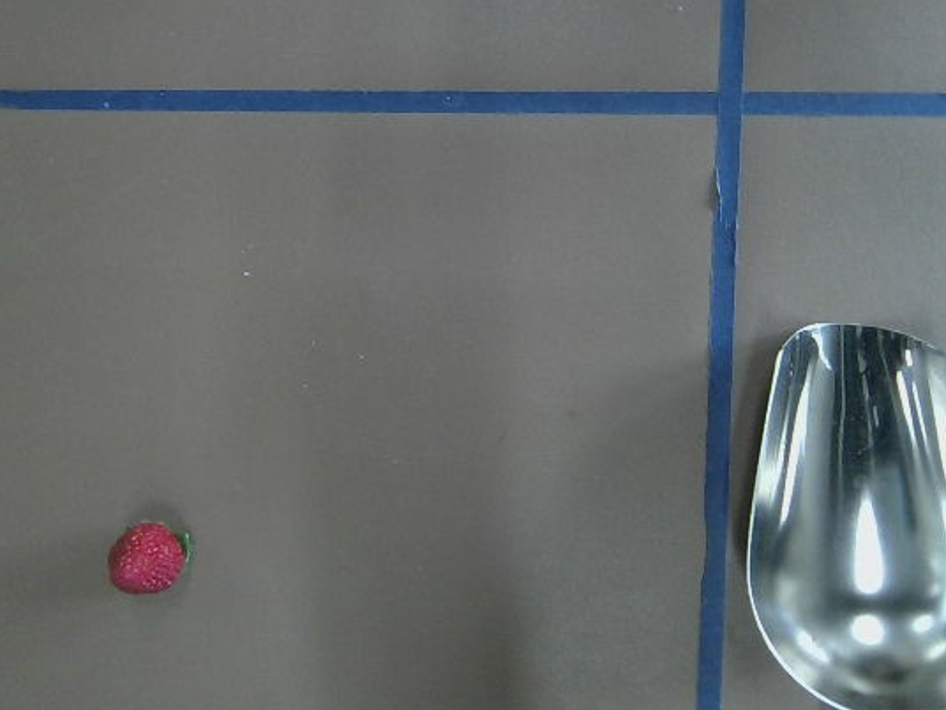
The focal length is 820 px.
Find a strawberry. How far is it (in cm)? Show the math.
Pixel: (149, 558)
Endpoints: (108, 558), (189, 558)
Span in the image = 189 - 108 = 81 px
Physical span ≈ 3.5 cm
Distance = focal length · physical span / span in the image = 820 · 3.5 / 81 = 35.4 cm
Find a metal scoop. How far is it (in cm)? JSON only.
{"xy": [870, 511], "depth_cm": 32.5}
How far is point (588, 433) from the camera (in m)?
0.357
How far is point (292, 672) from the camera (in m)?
0.371
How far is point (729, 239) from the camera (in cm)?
35.2
